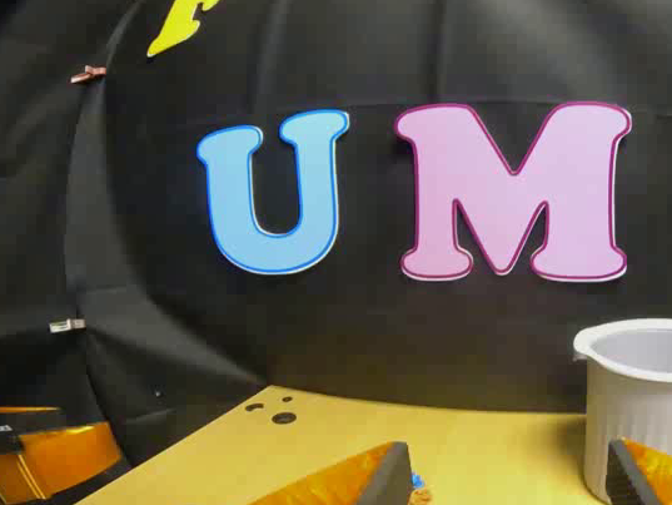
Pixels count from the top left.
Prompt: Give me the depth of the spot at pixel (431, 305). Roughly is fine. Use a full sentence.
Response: The spot at pixel (431, 305) appears at a camera distance of 64 cm.

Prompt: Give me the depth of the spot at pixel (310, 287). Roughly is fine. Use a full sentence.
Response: The spot at pixel (310, 287) appears at a camera distance of 73 cm.

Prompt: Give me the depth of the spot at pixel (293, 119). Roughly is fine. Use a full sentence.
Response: The spot at pixel (293, 119) appears at a camera distance of 67 cm.

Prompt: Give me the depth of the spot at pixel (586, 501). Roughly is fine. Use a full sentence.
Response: The spot at pixel (586, 501) appears at a camera distance of 35 cm.

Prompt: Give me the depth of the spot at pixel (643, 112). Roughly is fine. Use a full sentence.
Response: The spot at pixel (643, 112) appears at a camera distance of 42 cm.

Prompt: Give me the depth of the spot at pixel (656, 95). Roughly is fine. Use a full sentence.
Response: The spot at pixel (656, 95) appears at a camera distance of 41 cm.

